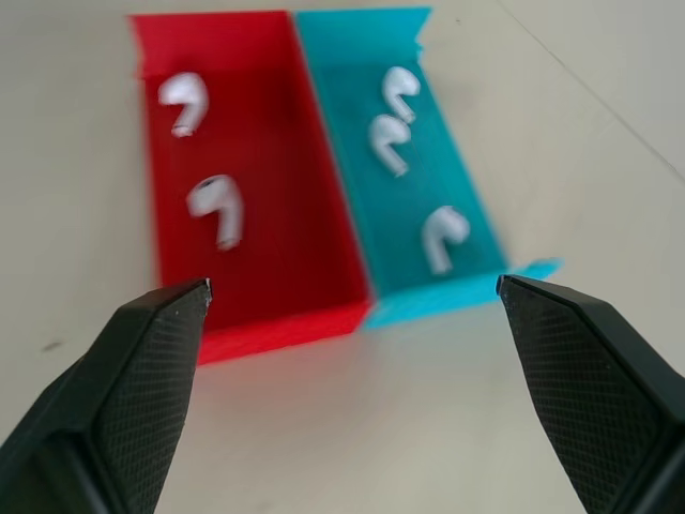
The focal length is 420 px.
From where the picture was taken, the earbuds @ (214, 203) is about 209 millimeters away.
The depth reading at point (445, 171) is 250 millimeters.
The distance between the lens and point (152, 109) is 240 millimeters.
